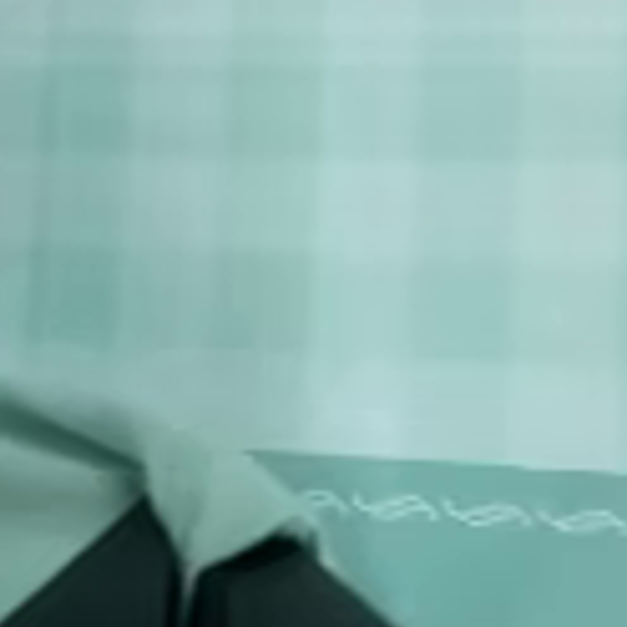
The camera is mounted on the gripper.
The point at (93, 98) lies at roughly 19 in from the camera.
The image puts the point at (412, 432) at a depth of 19 in.
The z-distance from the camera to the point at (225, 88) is 19 in.
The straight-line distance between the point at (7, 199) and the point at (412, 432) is 8 in.
